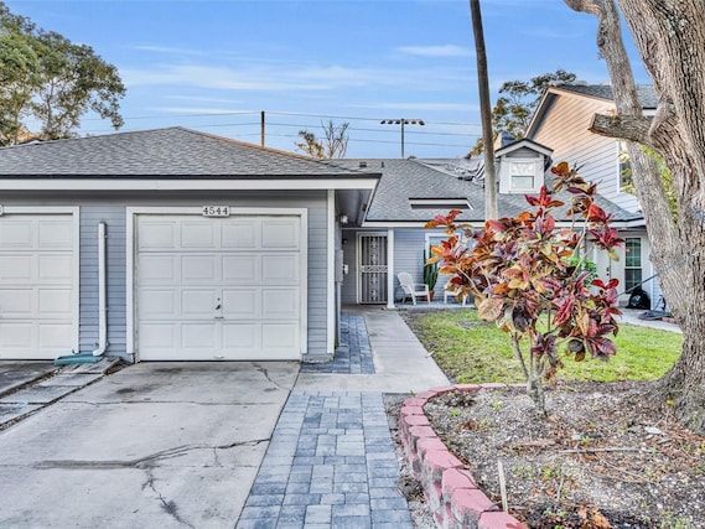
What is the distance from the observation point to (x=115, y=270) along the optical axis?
21.1 ft

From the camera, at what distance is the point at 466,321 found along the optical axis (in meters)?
10.5

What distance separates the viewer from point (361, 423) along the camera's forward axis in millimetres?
4071

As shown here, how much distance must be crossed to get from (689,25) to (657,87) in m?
0.79

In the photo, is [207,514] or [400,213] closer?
[207,514]

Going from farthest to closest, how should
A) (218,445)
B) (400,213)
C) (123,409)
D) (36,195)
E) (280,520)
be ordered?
(400,213)
(36,195)
(123,409)
(218,445)
(280,520)

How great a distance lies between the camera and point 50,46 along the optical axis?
24.7 m

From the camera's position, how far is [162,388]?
5178 millimetres

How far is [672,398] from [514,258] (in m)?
1.53

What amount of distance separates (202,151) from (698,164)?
6.31m

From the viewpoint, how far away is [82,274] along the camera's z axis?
641 centimetres

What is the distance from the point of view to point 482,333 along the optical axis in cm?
877

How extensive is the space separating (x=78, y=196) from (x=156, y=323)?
209 centimetres

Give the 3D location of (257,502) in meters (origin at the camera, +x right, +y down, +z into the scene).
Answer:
(-0.57, 1.42, 2.72)

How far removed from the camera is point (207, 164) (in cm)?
650

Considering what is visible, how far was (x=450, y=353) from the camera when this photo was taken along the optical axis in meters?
7.05

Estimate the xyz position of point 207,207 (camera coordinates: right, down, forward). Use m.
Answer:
(-2.05, -0.81, 6.42)

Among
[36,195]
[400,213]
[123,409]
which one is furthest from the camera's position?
[400,213]

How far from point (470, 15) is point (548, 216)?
24.9ft

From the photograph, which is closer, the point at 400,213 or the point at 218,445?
the point at 218,445

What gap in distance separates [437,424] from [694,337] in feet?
5.98

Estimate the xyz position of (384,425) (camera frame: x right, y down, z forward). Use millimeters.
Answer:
(282, 1415, 4003)

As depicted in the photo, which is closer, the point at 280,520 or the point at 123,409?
the point at 280,520
